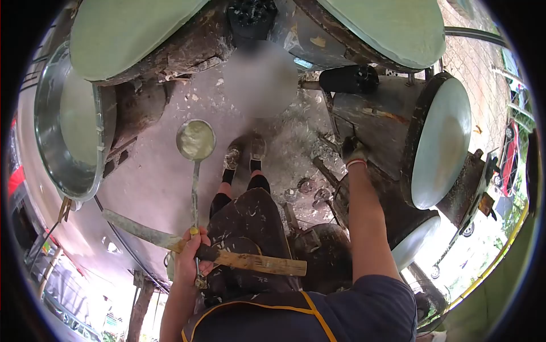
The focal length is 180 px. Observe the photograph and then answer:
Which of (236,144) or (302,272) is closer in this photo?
(302,272)

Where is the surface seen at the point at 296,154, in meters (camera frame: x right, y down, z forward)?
(0.142, -0.128, 1.144)

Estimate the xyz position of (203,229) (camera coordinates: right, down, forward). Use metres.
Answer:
(-0.133, 0.104, 0.299)

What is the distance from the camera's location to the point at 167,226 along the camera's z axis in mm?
1278

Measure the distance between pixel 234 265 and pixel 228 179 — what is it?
817mm

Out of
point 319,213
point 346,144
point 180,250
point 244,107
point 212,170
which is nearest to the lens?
point 180,250

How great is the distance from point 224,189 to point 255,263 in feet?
2.255

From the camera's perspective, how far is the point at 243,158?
3.467 ft

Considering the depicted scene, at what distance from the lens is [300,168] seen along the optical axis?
1199 millimetres

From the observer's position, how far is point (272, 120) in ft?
3.329

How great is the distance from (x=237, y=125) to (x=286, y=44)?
67.9 centimetres

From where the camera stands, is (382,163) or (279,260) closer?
(279,260)

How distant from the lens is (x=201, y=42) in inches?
11.39

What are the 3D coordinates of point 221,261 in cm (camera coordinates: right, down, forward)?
(-9.0, 15.0, 26.2)

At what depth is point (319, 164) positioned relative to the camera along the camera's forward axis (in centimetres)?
107.5

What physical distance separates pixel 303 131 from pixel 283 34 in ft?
2.451

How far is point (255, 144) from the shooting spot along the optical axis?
40.92 inches

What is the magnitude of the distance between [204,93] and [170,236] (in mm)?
886

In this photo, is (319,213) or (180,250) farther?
(319,213)

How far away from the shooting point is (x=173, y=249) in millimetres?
244

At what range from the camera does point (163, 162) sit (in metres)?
1.035

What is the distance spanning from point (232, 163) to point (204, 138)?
0.674 m

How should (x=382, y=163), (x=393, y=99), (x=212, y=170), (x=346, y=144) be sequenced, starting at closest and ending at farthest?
(x=393, y=99)
(x=382, y=163)
(x=346, y=144)
(x=212, y=170)
